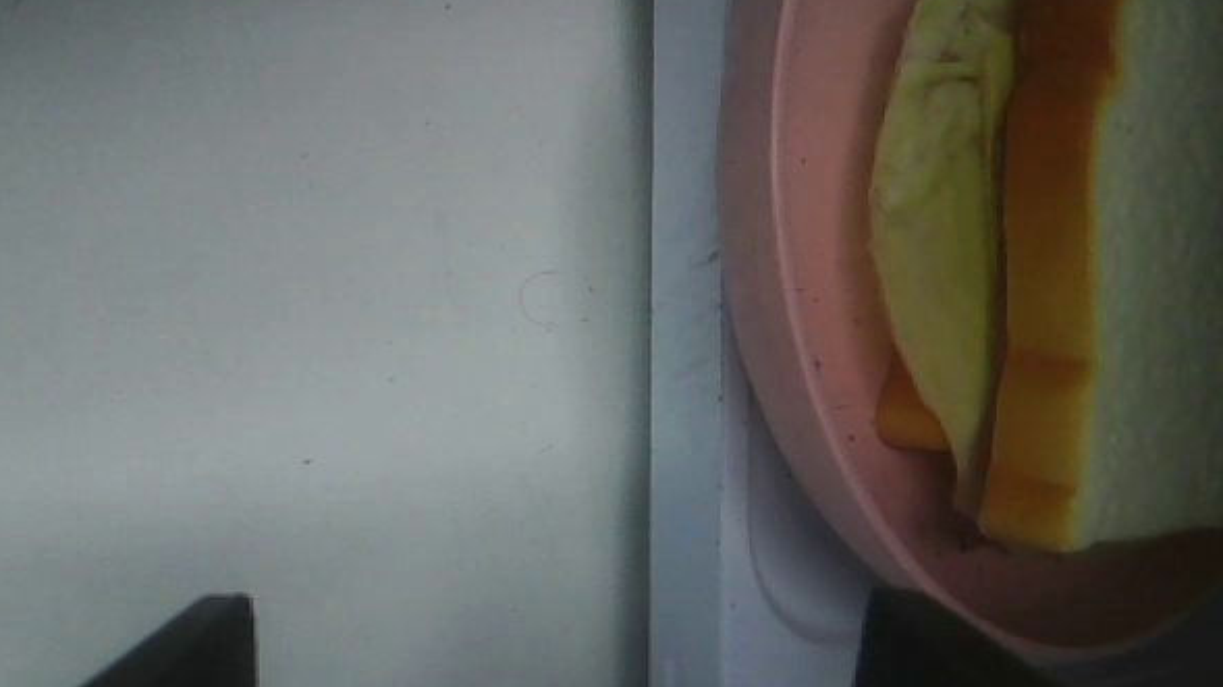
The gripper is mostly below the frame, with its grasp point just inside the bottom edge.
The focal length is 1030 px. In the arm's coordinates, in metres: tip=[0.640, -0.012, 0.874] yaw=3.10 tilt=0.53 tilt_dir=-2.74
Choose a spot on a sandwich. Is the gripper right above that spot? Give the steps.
Sandwich: pixel (1089, 252)
Spot straight below the gripper: (272, 462)
Gap right in the image ≈ 0.145 m
Gap up in the image ≈ 0.048 m
Image right, in the arm's axes = (cos(yaw), sin(yaw)) = (cos(3.10), sin(3.10)) = (-0.999, 0.042)
Image up, in the arm's axes = (-sin(yaw), cos(yaw)) = (-0.042, -0.999)
Move = gap right × image right + gap up × image up = 0.145 × (-0.999, 0.042) + 0.048 × (-0.042, -0.999) = (-0.147, -0.042) m
New position = tip + move = (0.640, -0.012) + (-0.147, -0.042) = (0.493, -0.054) m
Length of the move = √((-0.147)² + (-0.042)²) = 0.153 m
Lined up (within 0.02 m)? 0.153 ≥ 0.02, so no
